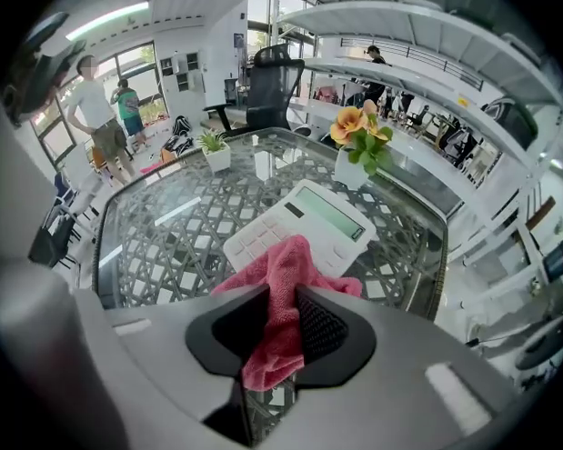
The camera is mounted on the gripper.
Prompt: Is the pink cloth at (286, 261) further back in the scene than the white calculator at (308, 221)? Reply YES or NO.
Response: NO

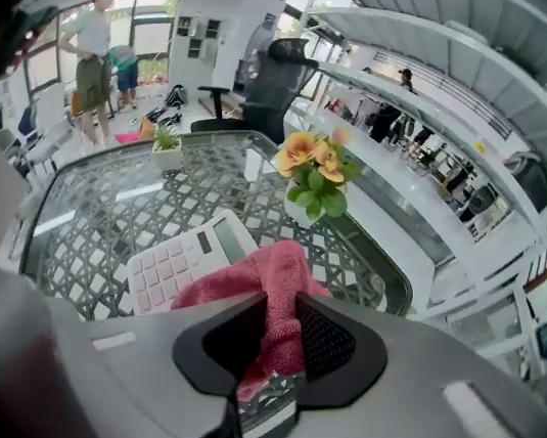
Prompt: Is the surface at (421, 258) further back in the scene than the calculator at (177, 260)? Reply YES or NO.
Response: YES

